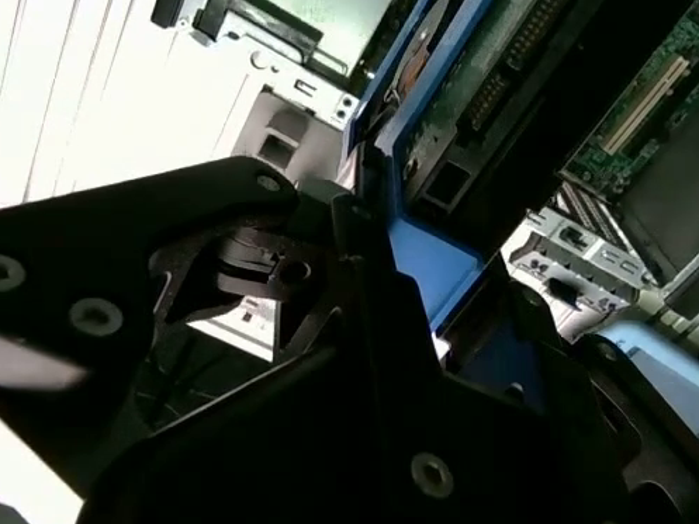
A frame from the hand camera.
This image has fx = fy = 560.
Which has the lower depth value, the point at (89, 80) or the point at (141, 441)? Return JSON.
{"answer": "point at (141, 441)"}
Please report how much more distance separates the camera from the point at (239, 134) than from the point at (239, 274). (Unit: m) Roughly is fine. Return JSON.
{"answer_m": 0.37}
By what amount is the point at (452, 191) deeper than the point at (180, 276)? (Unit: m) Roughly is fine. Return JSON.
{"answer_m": 0.03}
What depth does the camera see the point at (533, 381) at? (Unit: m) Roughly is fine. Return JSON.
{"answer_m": 0.10}
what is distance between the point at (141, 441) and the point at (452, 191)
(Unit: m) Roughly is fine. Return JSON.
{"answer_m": 0.09}
